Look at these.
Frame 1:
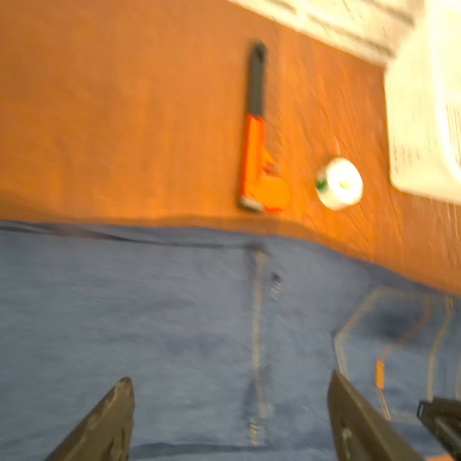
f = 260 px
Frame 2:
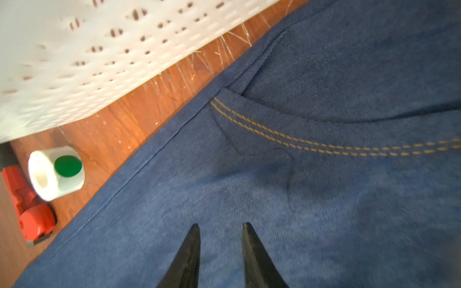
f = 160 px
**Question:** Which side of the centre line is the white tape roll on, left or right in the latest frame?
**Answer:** Left.

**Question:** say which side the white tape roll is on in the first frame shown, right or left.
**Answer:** Right.

